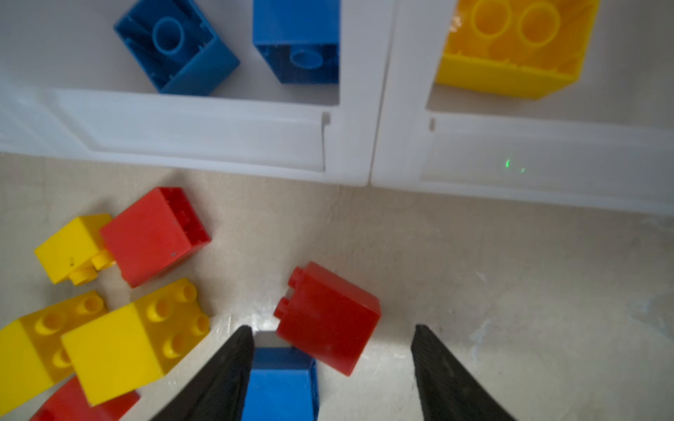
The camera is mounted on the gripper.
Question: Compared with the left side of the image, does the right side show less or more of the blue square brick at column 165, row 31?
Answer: Less.

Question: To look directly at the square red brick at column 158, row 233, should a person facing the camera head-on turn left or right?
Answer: Right.

